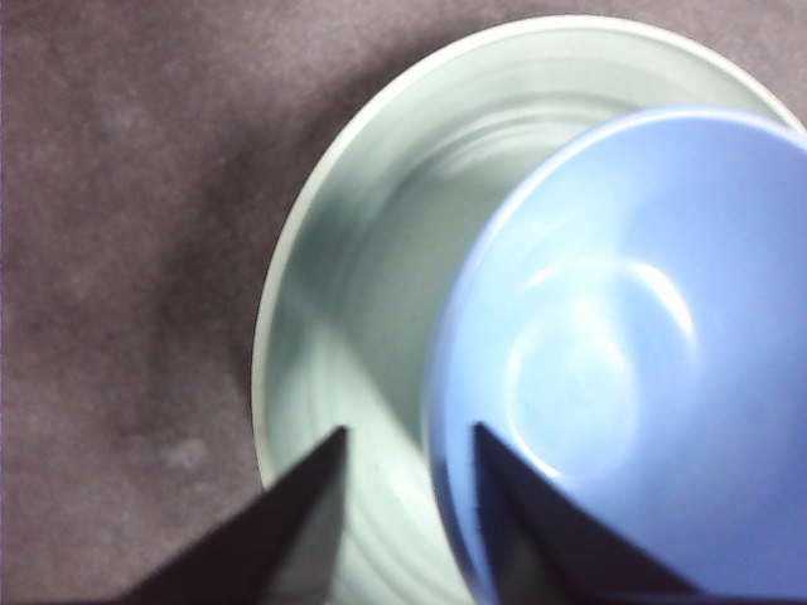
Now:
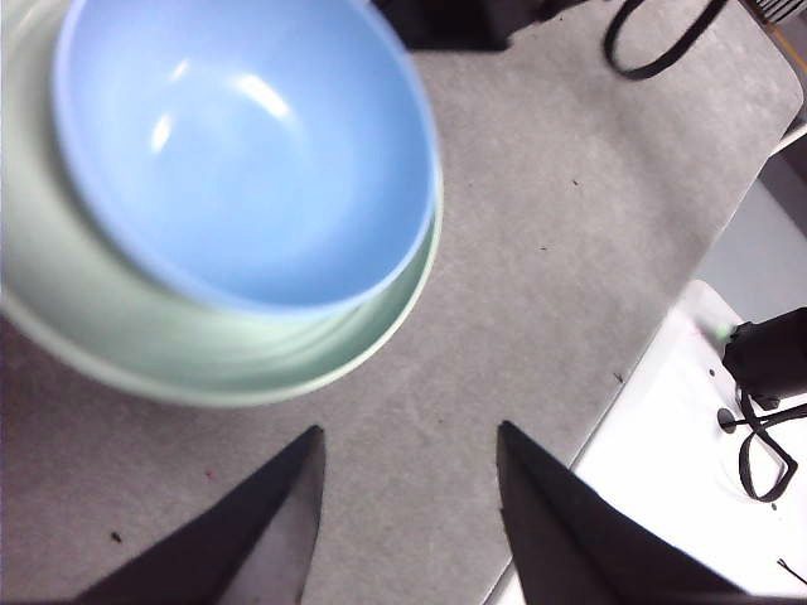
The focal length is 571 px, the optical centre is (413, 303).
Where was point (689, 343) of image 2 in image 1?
out of view
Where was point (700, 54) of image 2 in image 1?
out of view
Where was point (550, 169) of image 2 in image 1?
out of view
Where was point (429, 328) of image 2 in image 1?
out of view
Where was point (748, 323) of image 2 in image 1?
out of view
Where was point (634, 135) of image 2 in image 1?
out of view
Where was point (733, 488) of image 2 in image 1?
out of view
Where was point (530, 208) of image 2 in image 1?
out of view
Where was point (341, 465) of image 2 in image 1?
out of view
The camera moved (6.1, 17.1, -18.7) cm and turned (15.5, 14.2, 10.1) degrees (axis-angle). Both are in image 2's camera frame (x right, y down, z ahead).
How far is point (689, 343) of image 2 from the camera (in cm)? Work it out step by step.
Match in image 1: out of view, so can't triangulate
Estimated depth ≈ 46.1 cm
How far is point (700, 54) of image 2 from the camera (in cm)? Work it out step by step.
Match in image 1: out of view, so can't triangulate
Estimated depth ≈ 65.9 cm
